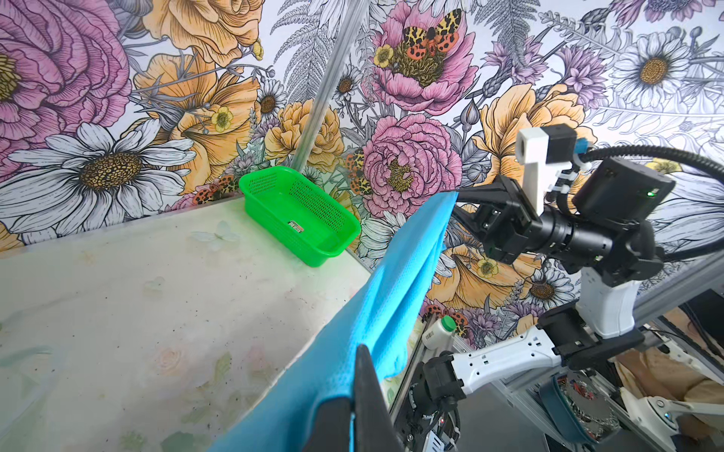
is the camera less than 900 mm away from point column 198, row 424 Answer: yep
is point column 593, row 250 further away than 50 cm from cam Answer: nope
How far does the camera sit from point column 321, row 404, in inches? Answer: 2.7 in
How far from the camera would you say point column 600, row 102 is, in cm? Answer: 56.0 cm
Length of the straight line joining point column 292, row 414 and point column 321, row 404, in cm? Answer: 1.9 cm
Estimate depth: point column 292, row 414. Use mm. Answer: 81 mm
